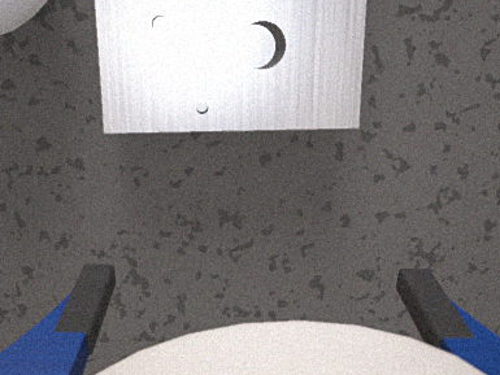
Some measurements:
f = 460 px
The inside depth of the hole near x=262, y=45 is 22 mm.
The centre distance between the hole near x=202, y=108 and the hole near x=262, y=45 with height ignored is 32 mm.
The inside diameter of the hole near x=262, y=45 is 18 mm.
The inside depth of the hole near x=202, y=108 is 8 mm.
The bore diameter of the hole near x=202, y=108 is 5 mm.
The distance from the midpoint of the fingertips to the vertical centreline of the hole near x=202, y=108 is 44 mm.
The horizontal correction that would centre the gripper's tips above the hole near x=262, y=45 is 66 mm.
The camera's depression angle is 73°.
